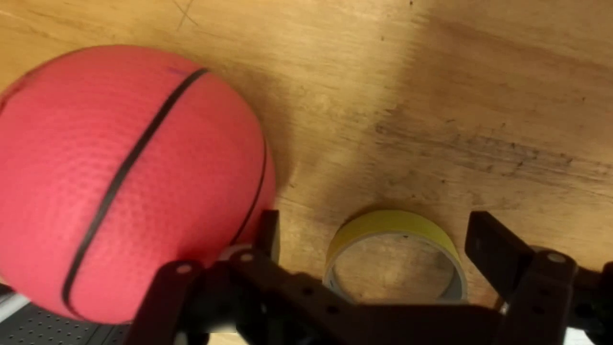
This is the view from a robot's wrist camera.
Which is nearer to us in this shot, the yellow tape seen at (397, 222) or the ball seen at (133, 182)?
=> The ball.
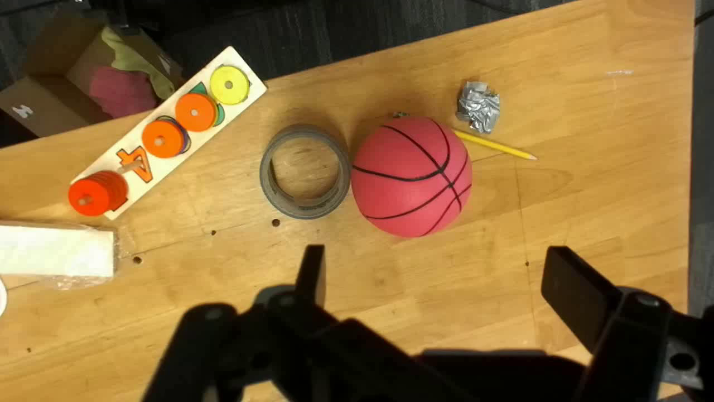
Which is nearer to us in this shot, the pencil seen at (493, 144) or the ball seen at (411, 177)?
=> The ball.
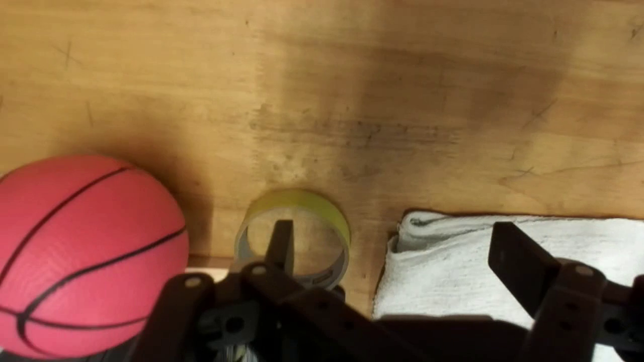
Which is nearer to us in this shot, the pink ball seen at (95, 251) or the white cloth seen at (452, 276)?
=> The pink ball.
